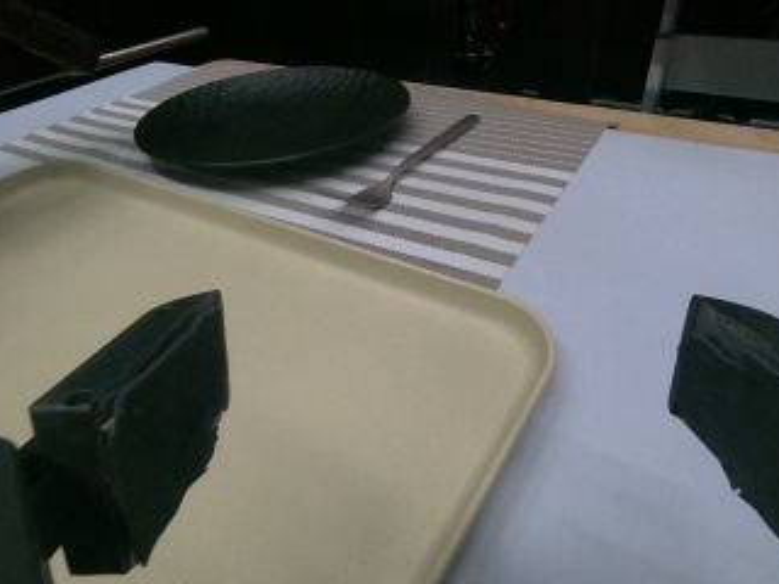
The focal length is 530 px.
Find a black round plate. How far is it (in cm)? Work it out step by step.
Pixel: (273, 115)
Endpoints: (134, 136), (407, 97)
Span in pixels = √((407 − 134)² + (136 − 97)²) = 276 px
Actual span ≈ 20.3 cm
Depth = focal length × actual span ÷ span in pixels = 530 × 20.3 ÷ 276 = 39.0 cm
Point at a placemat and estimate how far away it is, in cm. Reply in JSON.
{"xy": [458, 222], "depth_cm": 30.1}
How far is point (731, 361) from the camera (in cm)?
7.9
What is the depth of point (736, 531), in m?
0.16
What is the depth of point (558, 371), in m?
0.21
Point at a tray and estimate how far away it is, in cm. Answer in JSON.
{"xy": [390, 361], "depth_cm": 21.6}
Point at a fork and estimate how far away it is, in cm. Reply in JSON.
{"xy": [373, 198], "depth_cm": 32.6}
